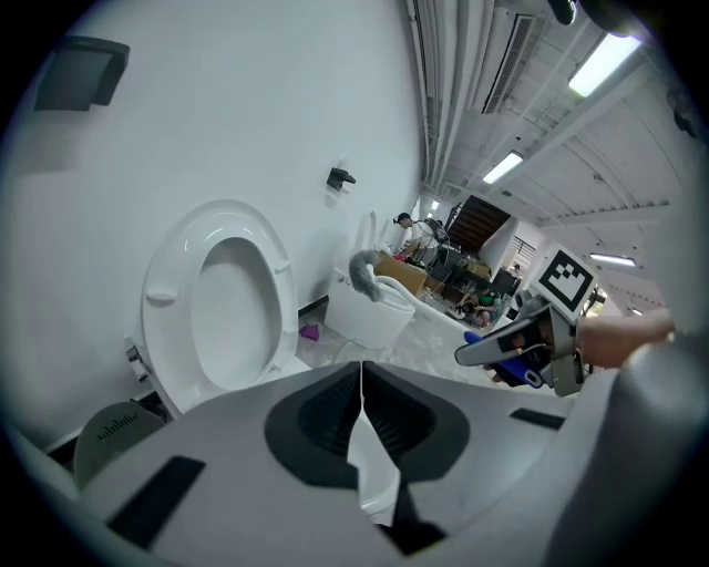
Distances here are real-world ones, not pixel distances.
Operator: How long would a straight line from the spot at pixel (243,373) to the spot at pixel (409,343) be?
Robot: 1.55 m
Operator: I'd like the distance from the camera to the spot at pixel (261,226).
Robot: 0.31 m
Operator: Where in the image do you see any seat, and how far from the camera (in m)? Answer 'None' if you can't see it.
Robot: (223,305), 0.29 m
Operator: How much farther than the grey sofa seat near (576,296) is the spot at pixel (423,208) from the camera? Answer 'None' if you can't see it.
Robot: None
